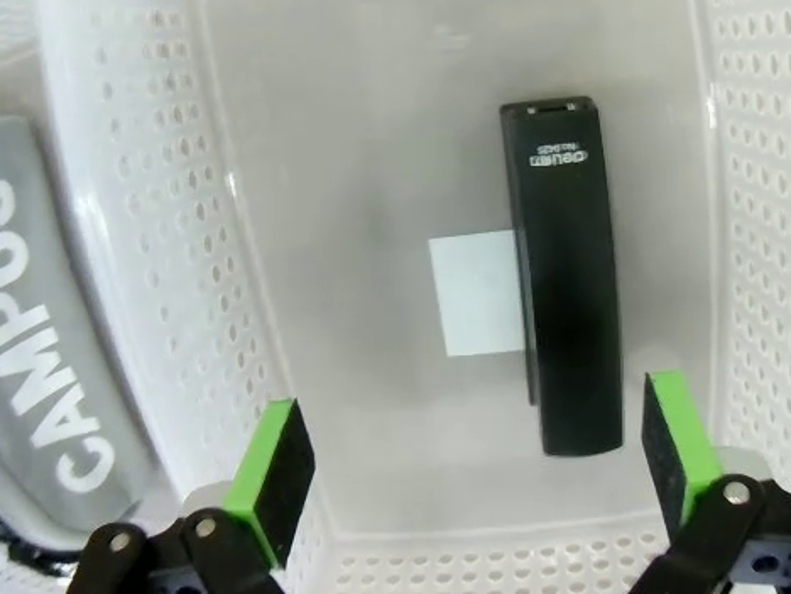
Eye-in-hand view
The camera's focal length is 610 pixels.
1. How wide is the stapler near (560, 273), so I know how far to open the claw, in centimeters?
3.0
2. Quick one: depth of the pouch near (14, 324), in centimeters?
22.1
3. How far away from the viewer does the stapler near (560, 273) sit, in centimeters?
18.0
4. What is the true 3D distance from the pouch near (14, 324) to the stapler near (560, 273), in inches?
8.6
